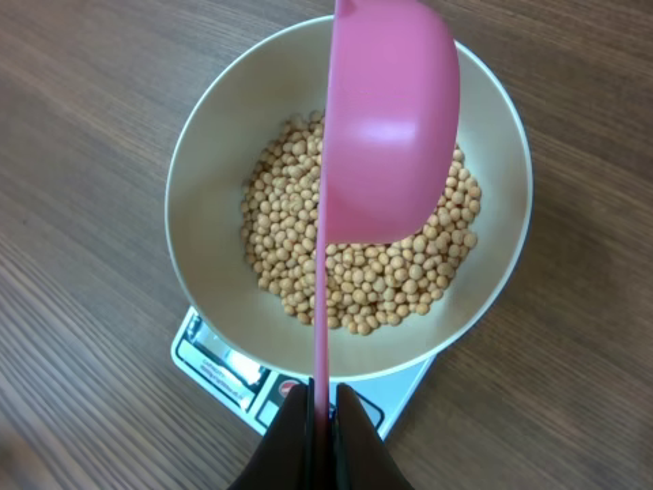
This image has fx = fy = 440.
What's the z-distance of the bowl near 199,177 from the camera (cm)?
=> around 23.5cm
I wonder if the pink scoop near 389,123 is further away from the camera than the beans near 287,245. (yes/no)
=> no
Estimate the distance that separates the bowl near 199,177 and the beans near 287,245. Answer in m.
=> around 0.060m
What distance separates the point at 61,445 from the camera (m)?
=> around 0.337m
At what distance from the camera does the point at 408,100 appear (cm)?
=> around 10.7cm
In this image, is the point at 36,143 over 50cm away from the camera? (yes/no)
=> no
